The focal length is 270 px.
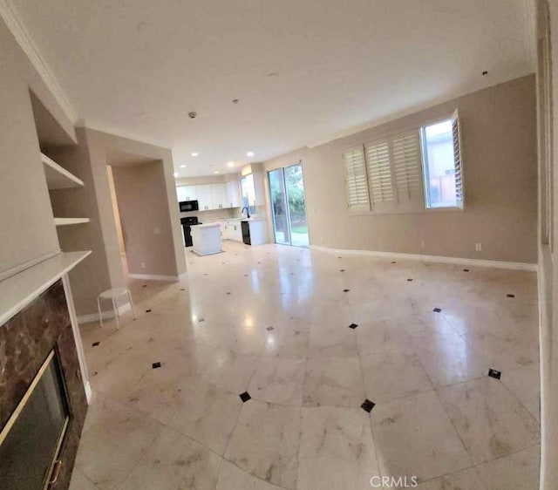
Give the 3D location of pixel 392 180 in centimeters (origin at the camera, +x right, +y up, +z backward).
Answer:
(218, 124, -518)

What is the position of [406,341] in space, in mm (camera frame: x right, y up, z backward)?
(1179, -889, -2498)

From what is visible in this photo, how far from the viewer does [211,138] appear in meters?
5.14

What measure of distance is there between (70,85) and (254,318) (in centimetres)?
312

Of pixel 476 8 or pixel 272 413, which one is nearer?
pixel 272 413

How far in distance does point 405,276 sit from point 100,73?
4576mm

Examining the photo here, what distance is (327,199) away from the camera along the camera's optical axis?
6.65 meters

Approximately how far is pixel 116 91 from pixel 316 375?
342 centimetres

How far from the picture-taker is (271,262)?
21.0 feet

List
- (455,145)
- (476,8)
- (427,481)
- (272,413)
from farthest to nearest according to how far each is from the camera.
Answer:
1. (455,145)
2. (476,8)
3. (272,413)
4. (427,481)

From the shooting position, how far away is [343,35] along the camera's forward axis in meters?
2.34

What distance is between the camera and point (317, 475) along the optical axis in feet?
4.56

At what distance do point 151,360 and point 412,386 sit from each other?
2.32 m

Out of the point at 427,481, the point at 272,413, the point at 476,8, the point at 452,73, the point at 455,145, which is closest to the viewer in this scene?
the point at 427,481

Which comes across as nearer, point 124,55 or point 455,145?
point 124,55

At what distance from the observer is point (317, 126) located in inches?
207

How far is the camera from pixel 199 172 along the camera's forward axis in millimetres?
9477

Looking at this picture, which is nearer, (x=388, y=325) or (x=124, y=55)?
(x=124, y=55)

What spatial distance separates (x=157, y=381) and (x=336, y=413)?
4.98 feet

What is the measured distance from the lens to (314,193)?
7008mm

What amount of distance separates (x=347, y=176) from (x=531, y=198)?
123 inches

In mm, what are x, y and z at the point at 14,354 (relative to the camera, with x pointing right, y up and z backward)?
(-1130, -467, -1156)

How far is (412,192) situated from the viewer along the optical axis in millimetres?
4930
